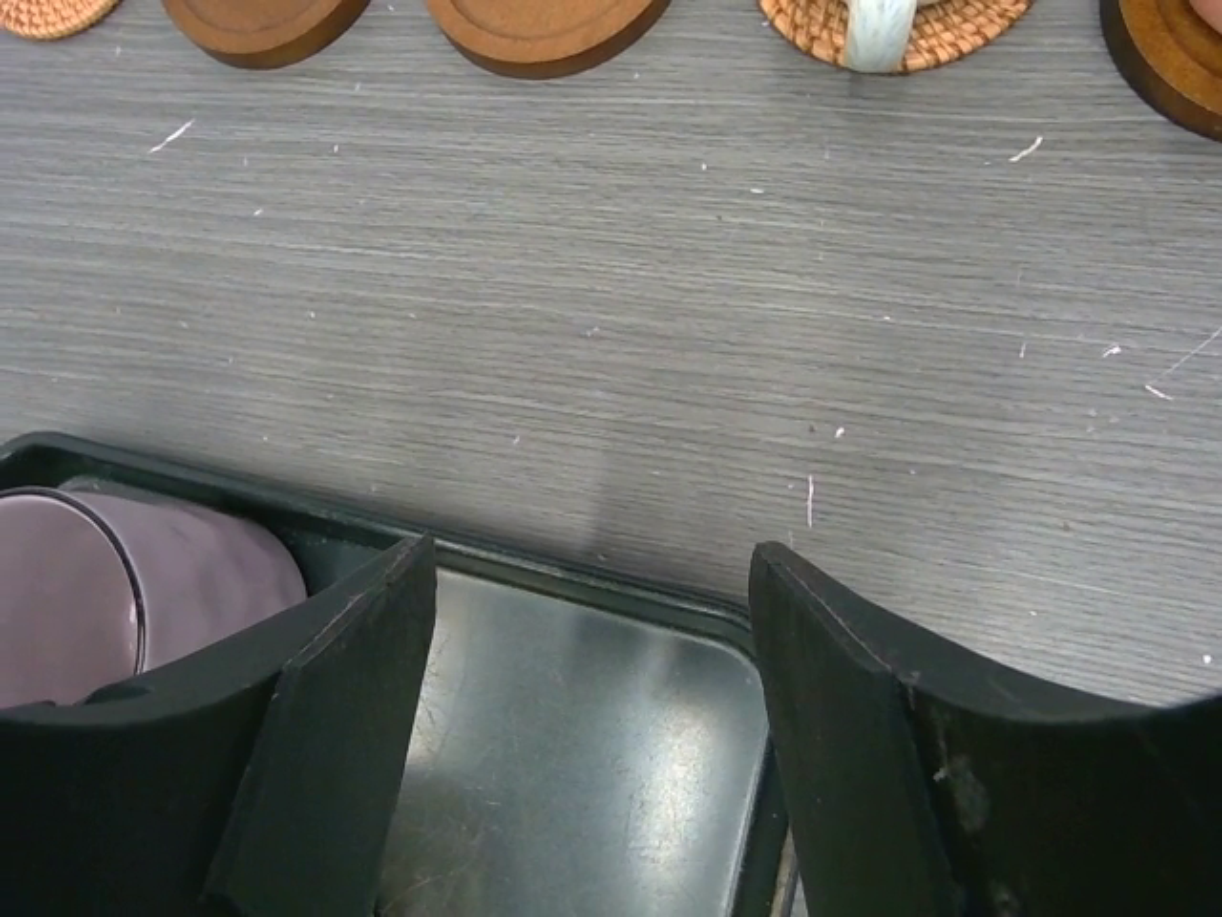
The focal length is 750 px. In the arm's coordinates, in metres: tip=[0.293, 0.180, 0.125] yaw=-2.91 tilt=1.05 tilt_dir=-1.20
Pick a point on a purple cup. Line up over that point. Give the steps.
Purple cup: pixel (176, 562)
Going straight down, the gripper lands at: (670, 571)
Error right in the image: about -0.151 m
Error up in the image: about 0.002 m
Image right, in the arm's axes = (cos(yaw), sin(yaw)) = (cos(-2.91), sin(-2.91)) = (-0.973, -0.230)
Image up, in the arm's axes = (-sin(yaw), cos(yaw)) = (0.230, -0.973)
Move = error right * image right + error up * image up = -0.151 * (-0.973, -0.230) + 0.002 * (0.230, -0.973) = (0.147, 0.033) m
Target = tip + move = (0.293, 0.180) + (0.147, 0.033) = (0.440, 0.213) m
Distance to move = sqrt(0.147^2 + 0.033^2) = 0.151 m
Lined up to begin with (within 0.02 m)? 0.151 >= 0.02, so no
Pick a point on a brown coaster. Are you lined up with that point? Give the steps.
Brown coaster: pixel (930, 46)
Going straight down, the gripper lands at: (670, 571)
Error right in the image: about 0.093 m
Error up in the image: about 0.174 m
Image right, in the arm's axes = (cos(yaw), sin(yaw)) = (cos(-2.91), sin(-2.91)) = (-0.973, -0.230)
Image up, in the arm's axes = (-sin(yaw), cos(yaw)) = (0.230, -0.973)
Move = error right * image right + error up * image up = 0.093 * (-0.973, -0.230) + 0.174 * (0.230, -0.973) = (-0.050, -0.191) m
Target = tip + move = (0.293, 0.180) + (-0.050, -0.191) = (0.243, -0.011) m
Distance to move = sqrt((-0.050)^2 + (-0.191)^2) = 0.197 m
Lined up (within 0.02 m)? 0.197 >= 0.02, so no
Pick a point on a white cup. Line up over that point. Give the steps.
White cup: pixel (867, 58)
Going straight down, the gripper lands at: (670, 571)
Error right in the image: about 0.066 m
Error up in the image: about 0.137 m
Image right, in the arm's axes = (cos(yaw), sin(yaw)) = (cos(-2.91), sin(-2.91)) = (-0.973, -0.230)
Image up, in the arm's axes = (-sin(yaw), cos(yaw)) = (0.230, -0.973)
Move = error right * image right + error up * image up = 0.066 * (-0.973, -0.230) + 0.137 * (0.230, -0.973) = (-0.033, -0.148) m
Target = tip + move = (0.293, 0.180) + (-0.033, -0.148) = (0.260, 0.032) m
Distance to move = sqrt((-0.033)^2 + (-0.148)^2) = 0.152 m
Lined up to begin with (within 0.02 m)? 0.152 >= 0.02, so no
